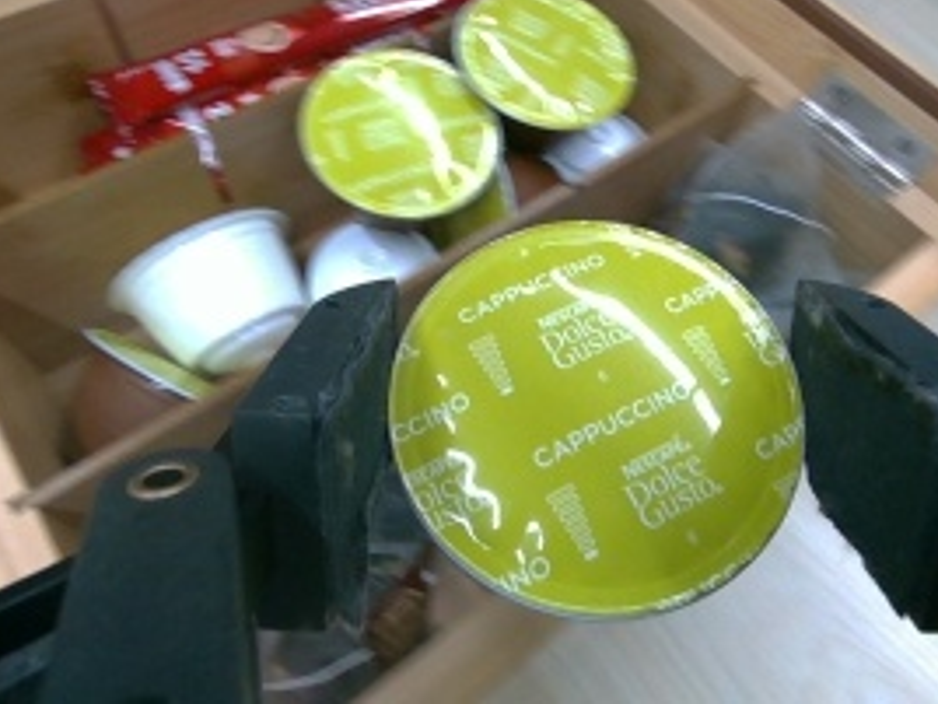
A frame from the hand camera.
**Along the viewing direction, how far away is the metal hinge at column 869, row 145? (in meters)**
~0.214 meters.

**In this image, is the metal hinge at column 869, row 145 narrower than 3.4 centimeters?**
Yep.

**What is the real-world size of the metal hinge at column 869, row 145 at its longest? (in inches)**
~1.5 inches.

